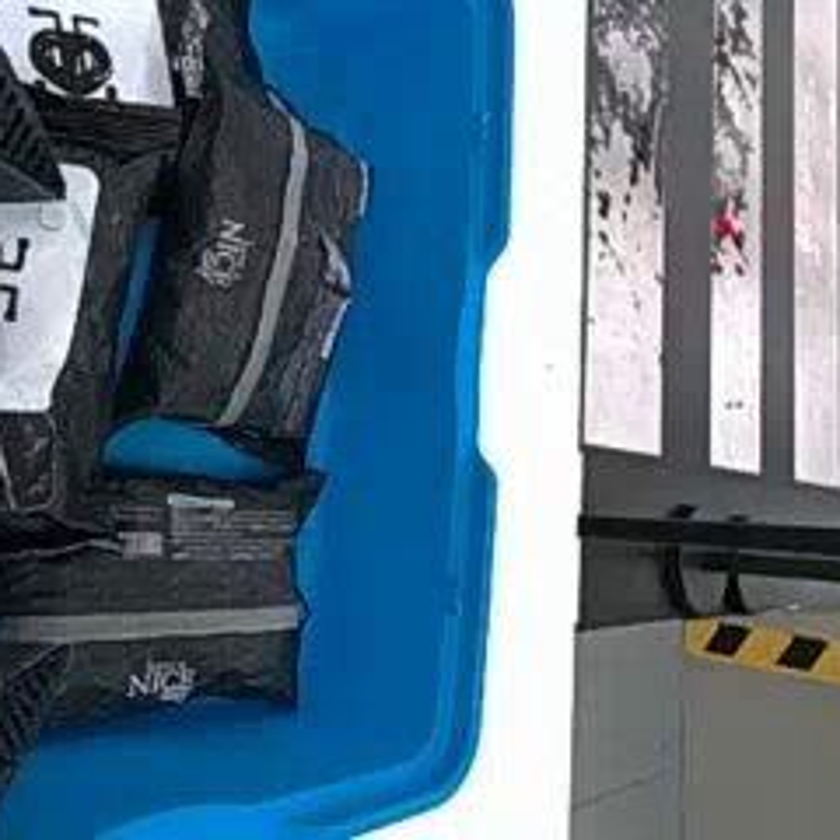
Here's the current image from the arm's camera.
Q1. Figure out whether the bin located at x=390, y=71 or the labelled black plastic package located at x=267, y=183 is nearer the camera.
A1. the labelled black plastic package

